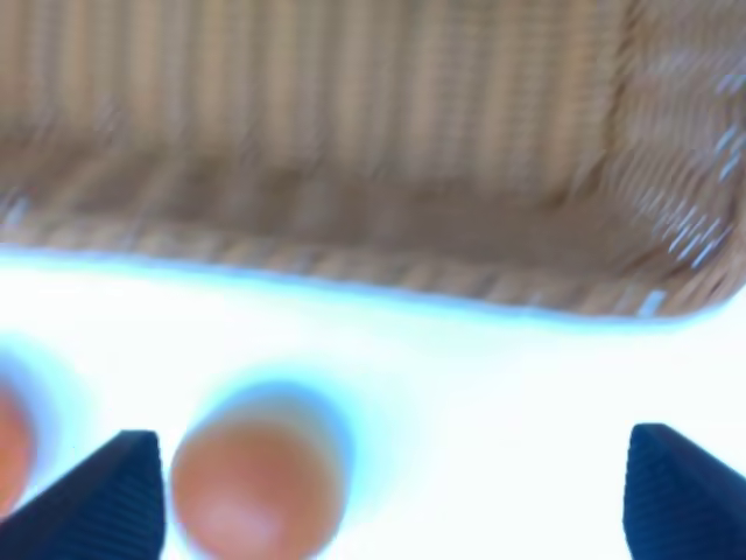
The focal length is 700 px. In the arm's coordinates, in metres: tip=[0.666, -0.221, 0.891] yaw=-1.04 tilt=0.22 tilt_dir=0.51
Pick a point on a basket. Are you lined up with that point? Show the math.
Basket: at (349, 174)
Going straight down, the gripper lands at: (381, 292)
Error right in the picture ~ -0.013 m
Error up in the picture ~ 0.046 m
Picture right, in the arm's axes = (cos(yaw), sin(yaw)) = (cos(-1.04), sin(-1.04)) = (0.506, -0.862)
Picture up, in the arm's axes = (-sin(yaw), cos(yaw)) = (0.862, 0.506)
Move = error right * picture right + error up * picture up = -0.013 * (0.506, -0.862) + 0.046 * (0.862, 0.506) = (0.033, 0.034) m
Goal = tip + move = (0.666, -0.221) + (0.033, 0.034) = (0.699, -0.187) m
Length of the move = sqrt(0.033**2 + 0.034**2) = 0.047 m
Lined up (within 0.02 m)? 0.047 >= 0.02, so no
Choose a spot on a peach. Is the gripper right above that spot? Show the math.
Peach: at (255, 483)
Going straight down, the gripper lands at: (381, 292)
Error right in the picture ~ -0.047 m
Error up in the picture ~ -0.062 m
Picture right, in the arm's axes = (cos(yaw), sin(yaw)) = (cos(-1.04), sin(-1.04)) = (0.506, -0.862)
Picture up, in the arm's axes = (-sin(yaw), cos(yaw)) = (0.862, 0.506)
Move = error right * picture right + error up * picture up = -0.047 * (0.506, -0.862) + (-0.062) * (0.862, 0.506) = (-0.077, 0.009) m
Goal = tip + move = (0.666, -0.221) + (-0.077, 0.009) = (0.589, -0.212) m
Length of the move = sqrt((-0.077)**2 + 0.009**2) = 0.078 m
Lined up (within 0.02 m)? 0.078 >= 0.02, so no
